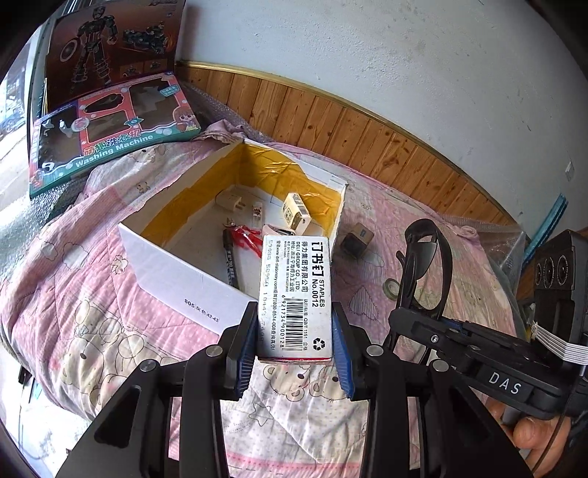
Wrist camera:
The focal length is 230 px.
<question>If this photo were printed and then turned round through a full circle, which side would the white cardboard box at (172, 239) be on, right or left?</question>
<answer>Left</answer>
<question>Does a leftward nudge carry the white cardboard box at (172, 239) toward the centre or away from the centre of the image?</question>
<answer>Away from the centre</answer>
